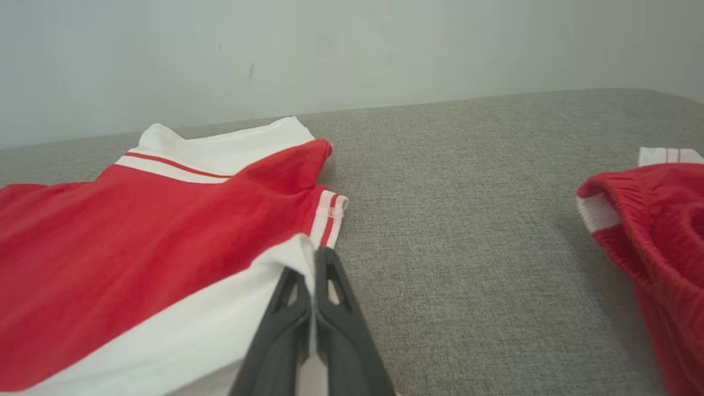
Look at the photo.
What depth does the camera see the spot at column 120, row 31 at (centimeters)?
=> About 43.9cm.
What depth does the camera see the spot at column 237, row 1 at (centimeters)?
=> About 42.7cm.
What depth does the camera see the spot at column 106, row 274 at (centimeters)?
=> About 16.4cm.
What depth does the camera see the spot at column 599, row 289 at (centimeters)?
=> About 15.2cm.
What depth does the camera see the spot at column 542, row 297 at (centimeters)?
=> About 15.0cm.
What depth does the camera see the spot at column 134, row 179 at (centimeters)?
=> About 22.8cm.
